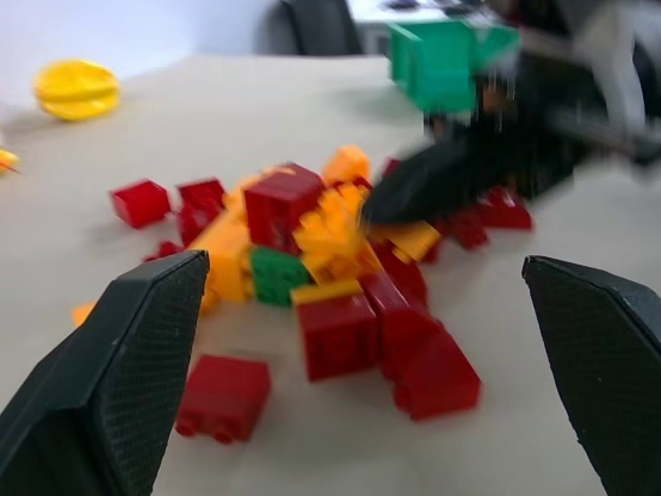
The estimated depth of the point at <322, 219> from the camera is 23 cm.
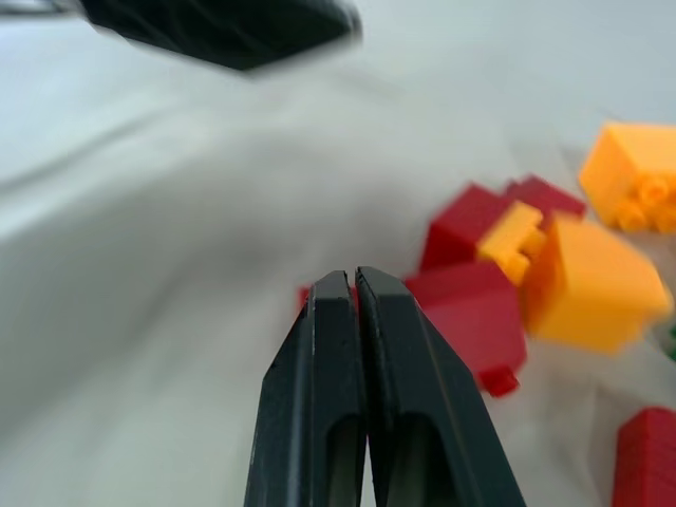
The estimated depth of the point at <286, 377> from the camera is 6 cm.
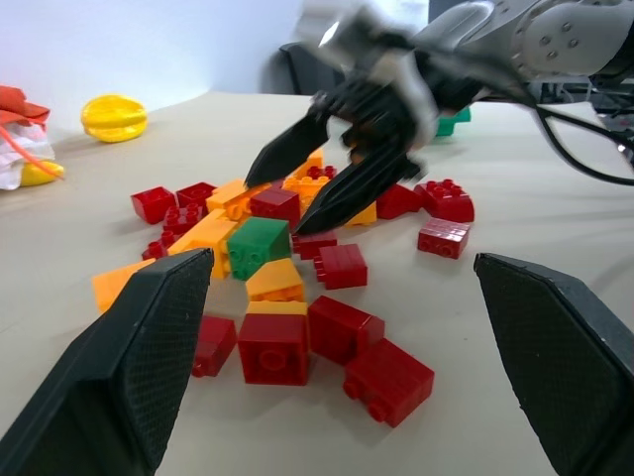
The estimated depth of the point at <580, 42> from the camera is 24 cm.
